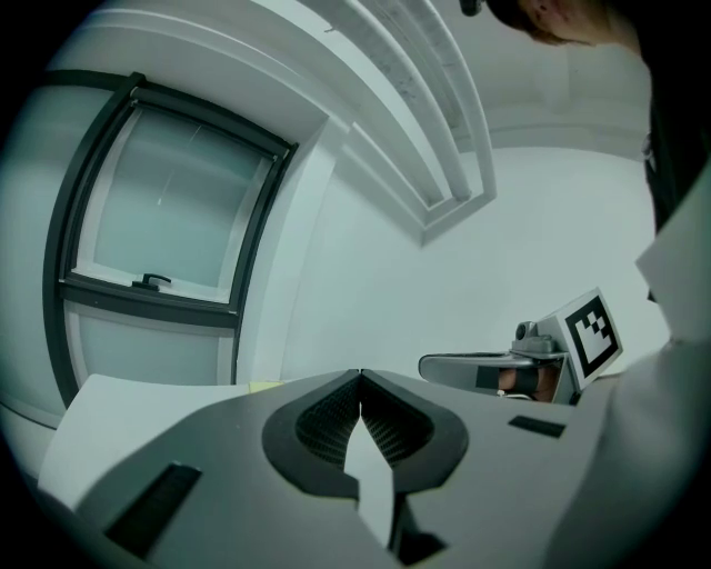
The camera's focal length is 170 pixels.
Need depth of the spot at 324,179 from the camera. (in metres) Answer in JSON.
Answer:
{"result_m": 0.549}
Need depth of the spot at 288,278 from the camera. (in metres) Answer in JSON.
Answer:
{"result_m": 0.524}
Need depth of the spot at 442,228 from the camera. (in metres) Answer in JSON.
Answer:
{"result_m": 1.099}
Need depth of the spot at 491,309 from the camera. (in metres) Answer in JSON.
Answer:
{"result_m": 0.798}
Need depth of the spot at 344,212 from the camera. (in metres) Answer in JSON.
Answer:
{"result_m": 0.680}
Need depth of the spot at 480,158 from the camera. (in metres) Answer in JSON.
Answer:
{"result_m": 0.643}
